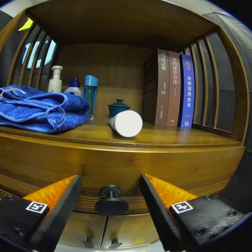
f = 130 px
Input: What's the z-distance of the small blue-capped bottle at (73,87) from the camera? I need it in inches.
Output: Roughly 13.4 inches.
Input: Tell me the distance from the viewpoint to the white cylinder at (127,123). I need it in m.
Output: Roughly 0.161 meters.
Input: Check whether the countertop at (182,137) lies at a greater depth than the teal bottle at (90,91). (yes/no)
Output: No.
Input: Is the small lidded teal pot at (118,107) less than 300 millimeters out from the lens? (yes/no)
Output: No.
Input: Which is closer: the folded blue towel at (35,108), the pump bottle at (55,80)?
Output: The folded blue towel.
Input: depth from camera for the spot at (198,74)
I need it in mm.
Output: Roughly 337 millimeters.
